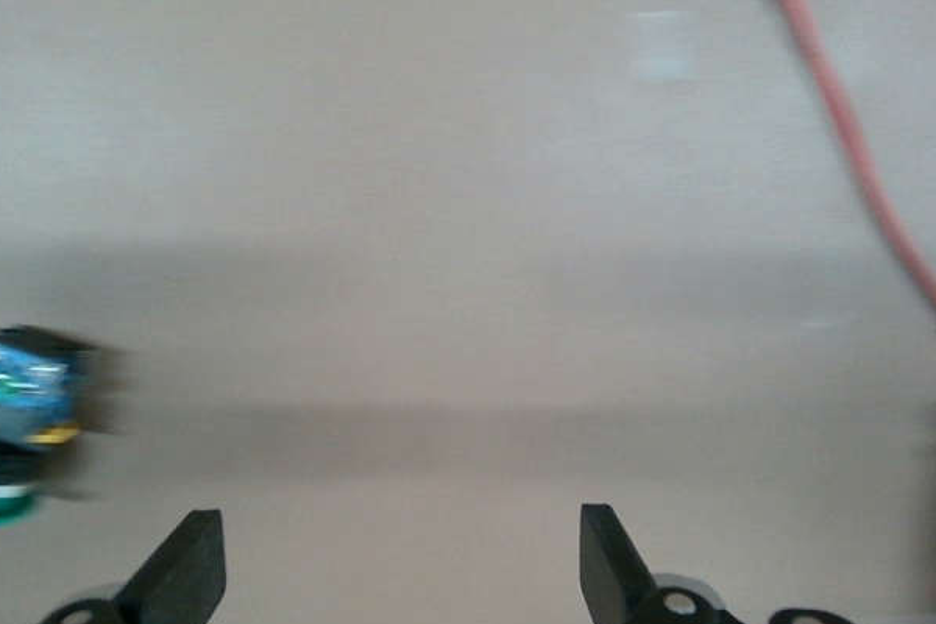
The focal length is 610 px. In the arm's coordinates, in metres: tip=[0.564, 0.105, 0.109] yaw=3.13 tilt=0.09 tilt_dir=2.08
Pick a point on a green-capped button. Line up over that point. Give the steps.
Green-capped button: pixel (14, 417)
Where the gripper would land: (409, 384)
Gap right in the image ≈ -0.162 m
Gap up in the image ≈ 0.001 m
Image right, in the arm's axes = (cos(yaw), sin(yaw)) = (cos(3.13), sin(3.13)) = (-1.000, 0.012)
Image up, in the arm's axes = (-sin(yaw), cos(yaw)) = (-0.012, -1.000)
Move = gap right × image right + gap up × image up = -0.162 × (-1.000, 0.012) + 0.001 × (-0.012, -1.000) = (0.162, -0.003) m
New position = tip + move = (0.564, 0.105) + (0.162, -0.003) = (0.726, 0.102) m
Distance to move = √(0.162² + (-0.003)²) = 0.162 m
Lined up to begin with (within 0.02 m)? 0.162 ≥ 0.02, so no
